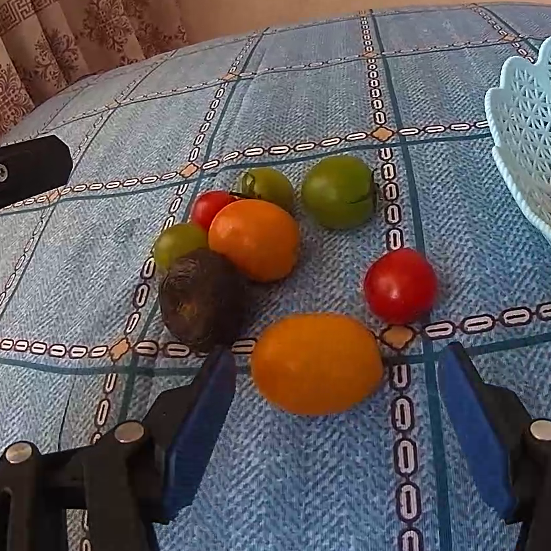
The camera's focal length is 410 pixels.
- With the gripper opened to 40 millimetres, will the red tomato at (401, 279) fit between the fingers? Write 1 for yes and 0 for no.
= 1
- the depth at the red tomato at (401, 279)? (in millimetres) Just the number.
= 146
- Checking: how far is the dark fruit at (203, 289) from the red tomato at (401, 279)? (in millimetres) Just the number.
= 75
